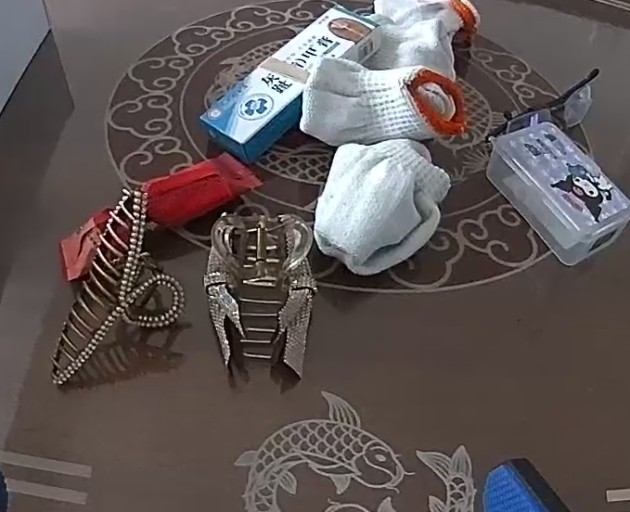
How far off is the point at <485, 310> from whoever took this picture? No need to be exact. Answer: About 312 millimeters.
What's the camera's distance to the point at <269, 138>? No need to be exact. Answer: About 365 millimeters.
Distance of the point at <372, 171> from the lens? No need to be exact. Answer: About 310 millimeters.
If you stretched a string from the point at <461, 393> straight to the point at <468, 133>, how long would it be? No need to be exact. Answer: About 207 millimeters.
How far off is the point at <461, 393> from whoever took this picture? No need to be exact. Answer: About 281 millimeters.
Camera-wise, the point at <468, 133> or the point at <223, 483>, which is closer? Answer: The point at <223, 483>.
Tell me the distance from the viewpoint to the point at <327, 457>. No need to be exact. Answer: About 256 millimeters.
